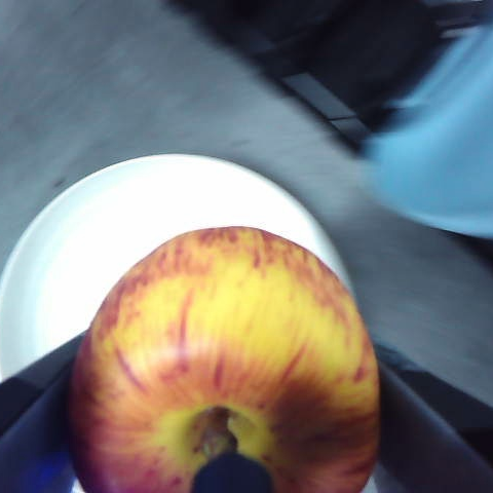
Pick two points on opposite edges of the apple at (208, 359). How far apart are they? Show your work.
Physical span ≈ 6.2 cm
Endpoints: (76, 359), (375, 359)
Apparent span = 375 - 76 = 299 px
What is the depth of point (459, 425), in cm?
8.2
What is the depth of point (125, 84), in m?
0.310
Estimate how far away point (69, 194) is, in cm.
28.2
